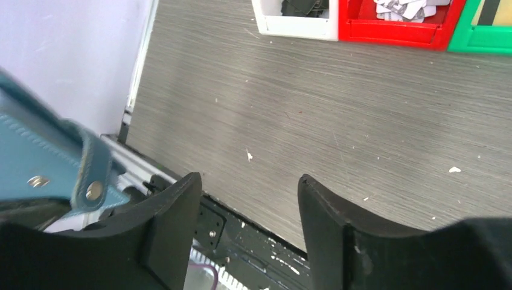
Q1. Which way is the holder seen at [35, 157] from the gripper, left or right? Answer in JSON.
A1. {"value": "left"}

